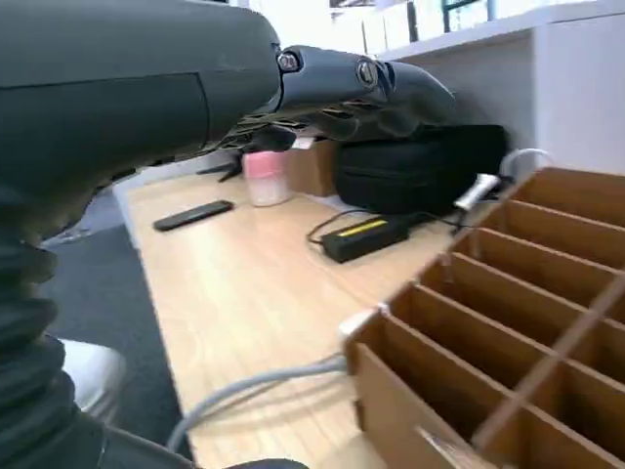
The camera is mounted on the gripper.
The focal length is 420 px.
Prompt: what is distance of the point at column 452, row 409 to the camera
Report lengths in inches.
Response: Roughly 8.0 inches.

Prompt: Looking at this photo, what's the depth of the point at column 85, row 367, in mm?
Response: Roughly 987 millimetres.

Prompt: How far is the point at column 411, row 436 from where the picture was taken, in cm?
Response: Roughly 20.0 centimetres.

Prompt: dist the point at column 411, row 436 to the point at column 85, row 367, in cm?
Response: Roughly 98.9 centimetres.

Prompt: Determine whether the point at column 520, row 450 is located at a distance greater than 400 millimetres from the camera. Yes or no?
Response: No.

